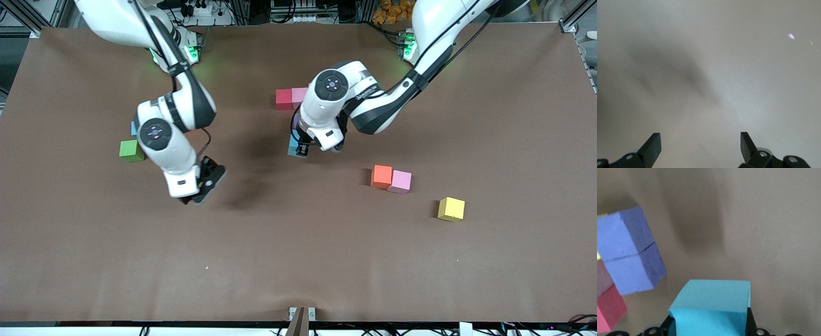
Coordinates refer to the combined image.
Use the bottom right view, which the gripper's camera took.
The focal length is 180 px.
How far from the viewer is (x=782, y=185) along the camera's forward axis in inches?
10.15

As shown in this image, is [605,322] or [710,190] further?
[605,322]

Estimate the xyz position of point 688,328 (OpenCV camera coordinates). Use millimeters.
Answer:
(-15, 58, 135)

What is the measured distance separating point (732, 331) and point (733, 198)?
203 millimetres

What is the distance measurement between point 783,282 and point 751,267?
6.5 cm

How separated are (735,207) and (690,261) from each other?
119 mm

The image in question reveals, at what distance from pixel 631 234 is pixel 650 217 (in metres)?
0.055

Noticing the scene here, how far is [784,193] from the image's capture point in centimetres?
26.1

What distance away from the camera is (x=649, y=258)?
0.947ft

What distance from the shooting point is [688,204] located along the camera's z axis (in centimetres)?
28.7

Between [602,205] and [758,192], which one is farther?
[602,205]

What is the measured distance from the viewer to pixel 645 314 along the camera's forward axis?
371mm

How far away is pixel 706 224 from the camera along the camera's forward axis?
0.293 meters

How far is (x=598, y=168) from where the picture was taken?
0.288m

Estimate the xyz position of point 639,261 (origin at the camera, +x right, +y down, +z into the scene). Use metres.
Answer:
(-0.100, 0.015, 0.269)

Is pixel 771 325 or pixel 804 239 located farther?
pixel 771 325

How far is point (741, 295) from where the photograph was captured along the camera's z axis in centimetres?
14.7

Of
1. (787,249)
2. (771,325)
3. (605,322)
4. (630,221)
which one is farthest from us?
(771,325)

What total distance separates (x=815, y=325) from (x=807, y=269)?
12.6 centimetres

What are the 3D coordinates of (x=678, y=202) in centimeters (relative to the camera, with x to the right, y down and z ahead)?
(-4.7, -7.8, 28.8)

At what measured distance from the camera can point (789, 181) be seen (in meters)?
0.255

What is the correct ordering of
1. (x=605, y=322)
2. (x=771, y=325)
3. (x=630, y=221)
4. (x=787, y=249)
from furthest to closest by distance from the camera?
1. (x=771, y=325)
2. (x=605, y=322)
3. (x=787, y=249)
4. (x=630, y=221)

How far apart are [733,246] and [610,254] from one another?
7.30 inches
